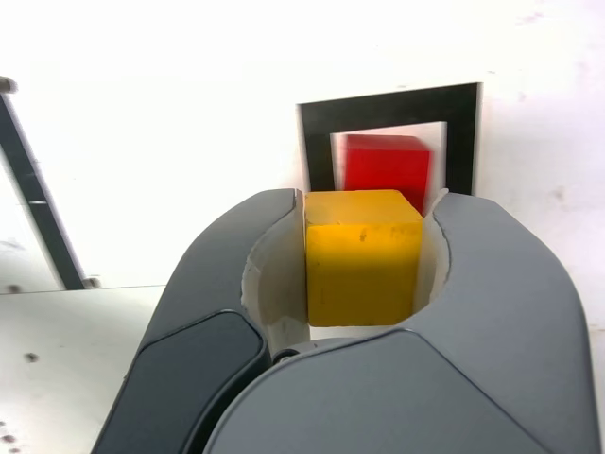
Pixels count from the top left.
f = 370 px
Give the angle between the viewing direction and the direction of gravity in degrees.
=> 24°
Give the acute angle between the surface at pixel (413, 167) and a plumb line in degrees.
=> 87°
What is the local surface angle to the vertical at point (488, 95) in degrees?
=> 90°
